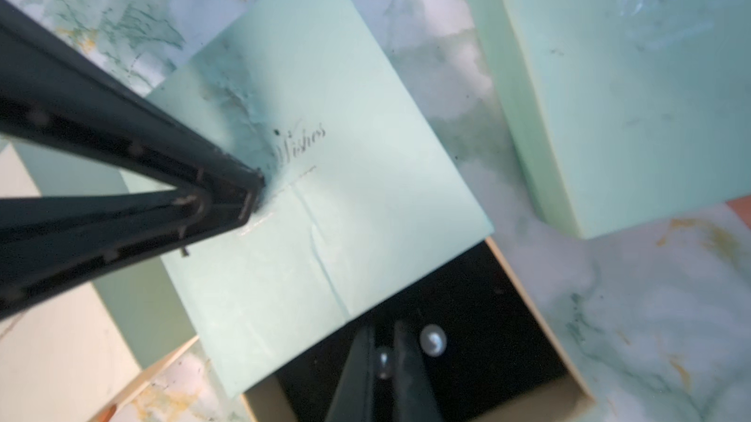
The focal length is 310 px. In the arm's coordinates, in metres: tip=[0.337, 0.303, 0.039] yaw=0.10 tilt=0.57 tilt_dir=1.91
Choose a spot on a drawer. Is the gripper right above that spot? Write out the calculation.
Drawer: at (537, 414)
Where the gripper would land: (373, 343)
Error right in the picture ≈ 0.044 m
Error up in the picture ≈ -0.011 m
Picture right, in the arm's axes = (cos(yaw), sin(yaw)) = (cos(0.10), sin(0.10)) = (0.995, 0.100)
Picture up, in the arm's axes = (-sin(yaw), cos(yaw)) = (-0.100, 0.995)
Move = error right × picture right + error up × picture up = 0.044 × (0.995, 0.100) + (-0.011) × (-0.100, 0.995) = (0.045, -0.007) m
Goal = tip + move = (0.337, 0.303) + (0.045, -0.007) = (0.382, 0.296) m
Distance to move = √(0.045² + (-0.007)²) = 0.046 m
Lined up (within 0.02 m)? 0.046 ≥ 0.02, so no
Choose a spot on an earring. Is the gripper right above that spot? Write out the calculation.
Earring: at (383, 363)
Where the gripper would land: (373, 343)
Error right in the picture ≈ 0.005 m
Error up in the picture ≈ 0.002 m
Picture right, in the arm's axes = (cos(yaw), sin(yaw)) = (cos(0.10), sin(0.10)) = (0.995, 0.100)
Picture up, in the arm's axes = (-sin(yaw), cos(yaw)) = (-0.100, 0.995)
Move = error right × picture right + error up × picture up = 0.005 × (0.995, 0.100) + 0.002 × (-0.100, 0.995) = (0.005, 0.002) m
Goal = tip + move = (0.337, 0.303) + (0.005, 0.002) = (0.342, 0.305) m
Distance to move = √(0.005² + 0.002²) = 0.005 m
Lined up (within 0.02 m)? 0.005 < 0.02, so yes
